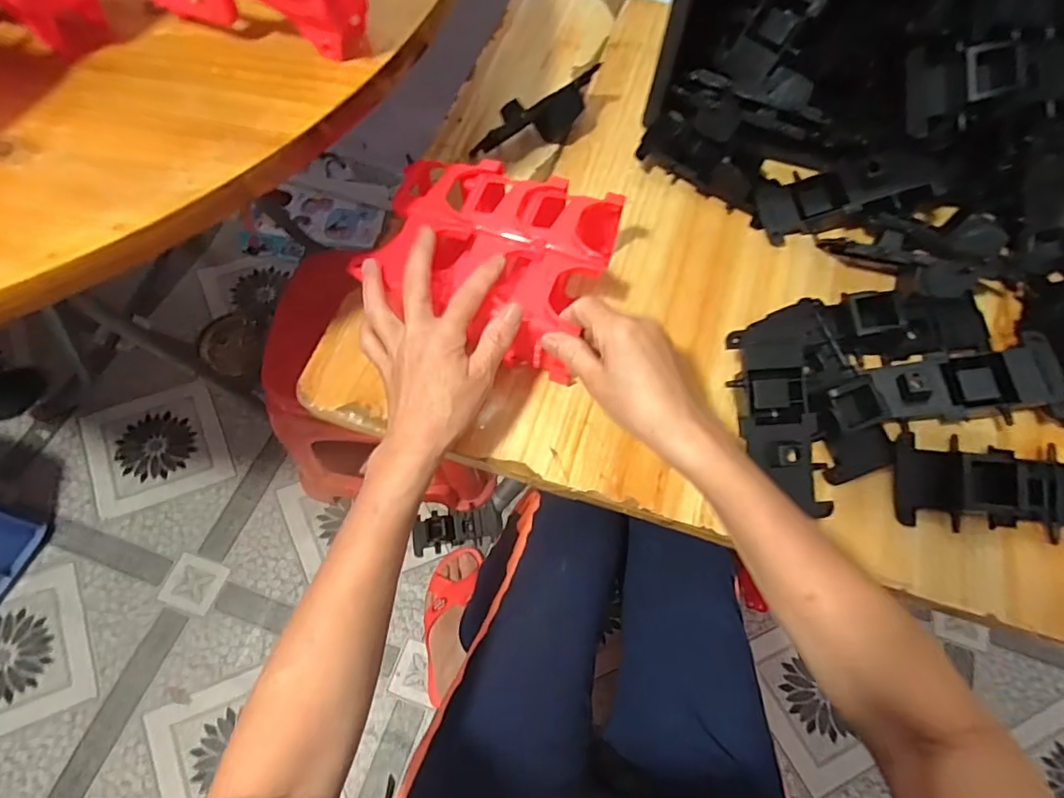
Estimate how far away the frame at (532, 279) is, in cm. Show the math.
Opposite edges: (394, 199), (605, 271)
Physical span ≈ 18.8 cm
Span in pixels = √((605 − 394)² + (271 − 199)²) = 223 px
Focal length ≈ 540 px
Depth = focal length × physical span / span in pixels = 540 × 18.8 / 223 = 45.5 cm
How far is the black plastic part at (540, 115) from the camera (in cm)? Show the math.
Opposite edges: (470, 157), (600, 63)
Physical span ≈ 16.1 cm
Span in pixels = √((600 − 470)² + (157 − 63)²) = 160 px
Depth = focal length × physical span / span in pixels = 540 × 16.1 / 160 = 54.3 cm
